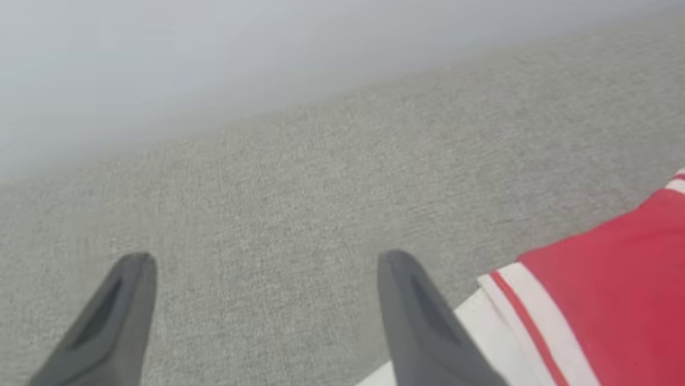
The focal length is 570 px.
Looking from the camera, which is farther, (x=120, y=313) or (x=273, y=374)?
(x=273, y=374)

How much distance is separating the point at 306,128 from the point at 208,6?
202mm

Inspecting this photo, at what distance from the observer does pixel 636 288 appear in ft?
0.744

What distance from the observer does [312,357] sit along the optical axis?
0.224 metres

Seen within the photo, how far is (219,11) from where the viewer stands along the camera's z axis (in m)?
0.485

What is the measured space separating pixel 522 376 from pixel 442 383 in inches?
5.80

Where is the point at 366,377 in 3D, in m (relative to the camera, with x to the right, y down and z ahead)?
(0.009, 0.070, 0.215)

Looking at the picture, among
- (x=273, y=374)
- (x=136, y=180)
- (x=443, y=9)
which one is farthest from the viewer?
(x=443, y=9)

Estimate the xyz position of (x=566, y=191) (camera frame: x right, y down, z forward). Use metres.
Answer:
(0.102, -0.001, 0.271)

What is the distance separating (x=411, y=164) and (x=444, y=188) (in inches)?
1.04

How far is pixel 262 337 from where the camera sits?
23.4 cm

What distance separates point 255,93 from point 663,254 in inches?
15.55

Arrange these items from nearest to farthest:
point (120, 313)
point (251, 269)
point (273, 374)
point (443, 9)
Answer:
point (120, 313)
point (273, 374)
point (251, 269)
point (443, 9)

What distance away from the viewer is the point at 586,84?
0.334 m

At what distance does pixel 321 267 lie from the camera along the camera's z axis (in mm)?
257

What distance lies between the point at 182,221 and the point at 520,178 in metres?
0.171

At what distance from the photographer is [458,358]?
7.9cm

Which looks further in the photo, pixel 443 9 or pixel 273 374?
pixel 443 9

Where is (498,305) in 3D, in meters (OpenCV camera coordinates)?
(0.061, 0.045, 0.231)

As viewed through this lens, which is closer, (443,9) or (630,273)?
(630,273)

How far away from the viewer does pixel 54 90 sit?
0.503 metres

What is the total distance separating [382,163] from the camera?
30.7 centimetres

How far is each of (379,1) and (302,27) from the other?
0.070m
